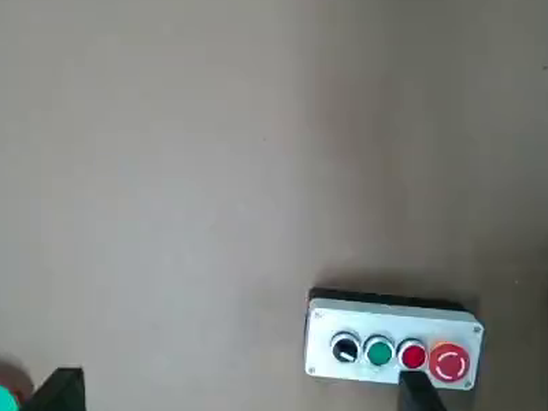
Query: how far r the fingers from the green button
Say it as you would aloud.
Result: three hundred eighty-seven millimetres
